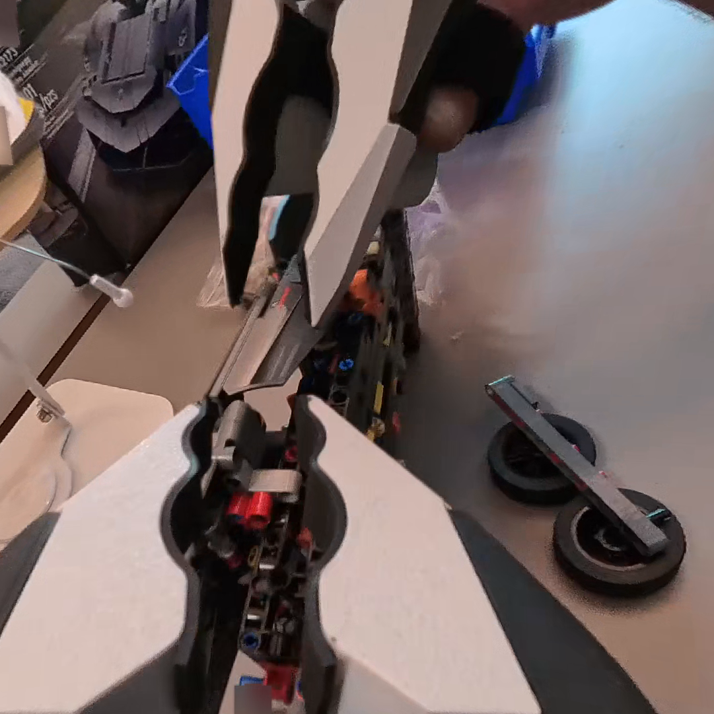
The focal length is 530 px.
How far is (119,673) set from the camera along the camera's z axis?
56 millimetres

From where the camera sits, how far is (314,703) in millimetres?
69

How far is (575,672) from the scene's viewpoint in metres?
0.067

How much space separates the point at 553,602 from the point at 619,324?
0.258 metres

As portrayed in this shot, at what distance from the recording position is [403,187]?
20.6cm

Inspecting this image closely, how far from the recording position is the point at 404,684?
6.1 cm

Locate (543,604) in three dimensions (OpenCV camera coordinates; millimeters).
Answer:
(26, 36, 77)

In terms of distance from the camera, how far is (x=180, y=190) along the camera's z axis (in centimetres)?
58.5

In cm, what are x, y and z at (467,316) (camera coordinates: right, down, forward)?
(6.1, -2.0, 34.6)

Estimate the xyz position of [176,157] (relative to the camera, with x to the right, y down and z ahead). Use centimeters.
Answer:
(-19.3, -20.2, 57.5)

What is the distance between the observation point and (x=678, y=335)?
0.296 metres

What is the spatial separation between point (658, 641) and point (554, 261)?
0.719 ft

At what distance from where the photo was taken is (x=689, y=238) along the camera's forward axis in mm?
338

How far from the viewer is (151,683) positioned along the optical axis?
5.7 centimetres
